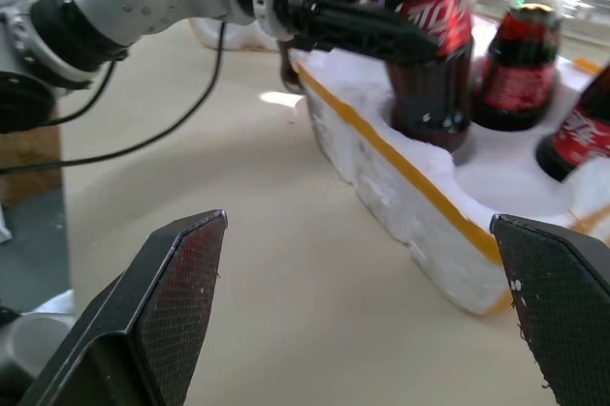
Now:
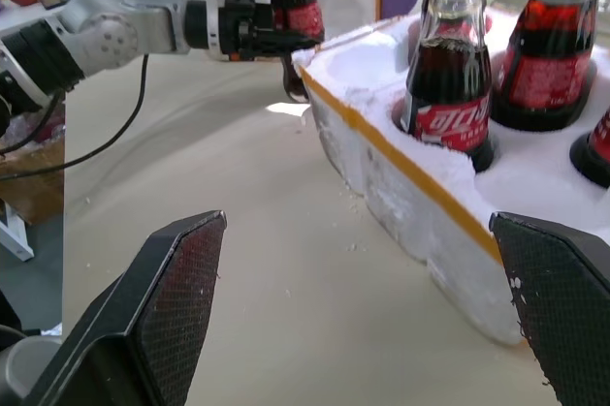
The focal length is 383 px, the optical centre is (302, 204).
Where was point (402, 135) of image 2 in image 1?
[392, 130]
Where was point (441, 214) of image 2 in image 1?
[424, 201]
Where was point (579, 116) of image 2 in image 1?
[543, 119]
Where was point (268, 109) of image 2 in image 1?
[262, 98]
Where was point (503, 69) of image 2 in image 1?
[481, 73]
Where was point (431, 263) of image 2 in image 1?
[413, 244]
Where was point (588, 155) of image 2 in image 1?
[549, 153]
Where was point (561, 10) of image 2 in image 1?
[533, 24]
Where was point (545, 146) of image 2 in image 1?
[514, 144]
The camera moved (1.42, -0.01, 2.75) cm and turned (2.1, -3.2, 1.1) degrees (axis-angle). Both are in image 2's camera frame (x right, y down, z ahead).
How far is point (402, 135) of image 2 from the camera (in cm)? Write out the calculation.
In image 1: (392, 130)
Lens distortion: small
With the camera's turn undone = (392, 130) rotated by (-2.1, 3.2, -1.1) degrees = (413, 142)
Parallax in x = 413 - 402 = 11 px
Pixels from centre = 413 - 302 = 111 px
Depth = (focal length × move right - pixels from centre × move ahead) / parallax = (383 × 1.42 - 111 × 2.75) / 11 = (543.86 - 305.25) / 11 = 238.61 / 11 = 21.7 cm
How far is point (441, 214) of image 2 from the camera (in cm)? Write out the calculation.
In image 1: (424, 201)
Lens distortion: small
With the camera's turn undone = (424, 201) rotated by (-2.1, 3.2, -1.1) degrees = (448, 213)
Parallax in x = 448 - 441 = 7 px, too small to triangulate
Depth ≈ 20.1 cm
